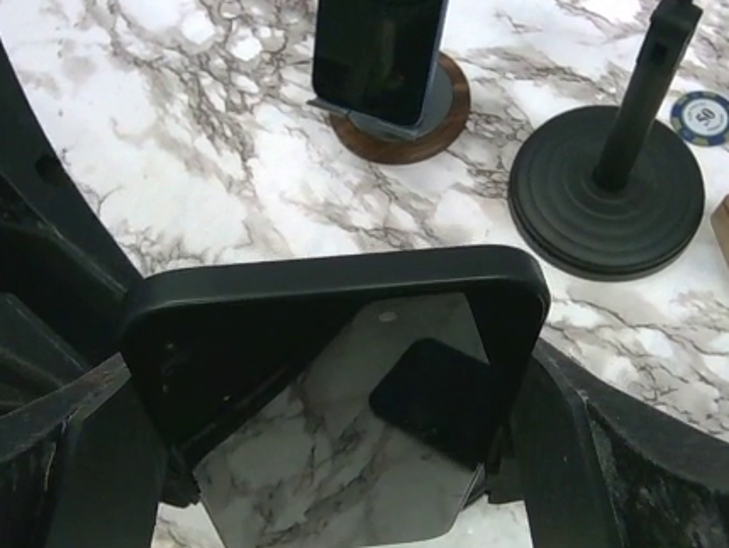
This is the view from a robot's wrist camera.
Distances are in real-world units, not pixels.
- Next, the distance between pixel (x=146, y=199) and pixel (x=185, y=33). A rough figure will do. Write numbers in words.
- fourteen centimetres
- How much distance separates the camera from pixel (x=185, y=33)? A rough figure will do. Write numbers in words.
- forty-nine centimetres
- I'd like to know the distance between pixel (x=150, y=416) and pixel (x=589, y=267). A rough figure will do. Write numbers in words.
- thirty centimetres
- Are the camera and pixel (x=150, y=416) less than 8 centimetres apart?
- no
